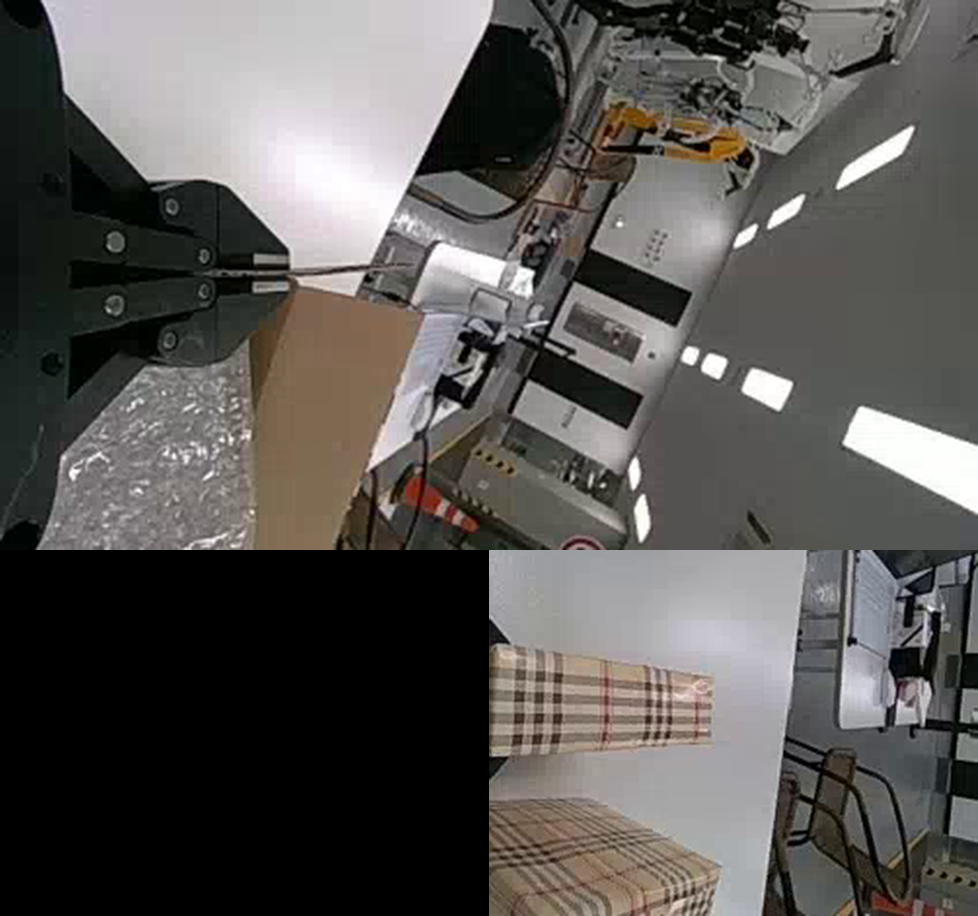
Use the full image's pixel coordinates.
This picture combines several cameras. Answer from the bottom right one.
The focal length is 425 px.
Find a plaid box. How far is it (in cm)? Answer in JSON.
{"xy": [601, 702], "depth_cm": 14.1}
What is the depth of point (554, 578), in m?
0.244
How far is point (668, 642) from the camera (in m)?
0.327
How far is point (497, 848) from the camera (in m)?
0.160
